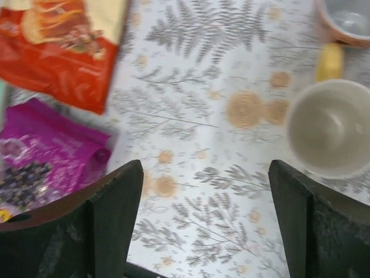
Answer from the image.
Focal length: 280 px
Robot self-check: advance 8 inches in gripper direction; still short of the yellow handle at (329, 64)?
nope
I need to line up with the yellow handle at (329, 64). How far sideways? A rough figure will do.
4 inches right
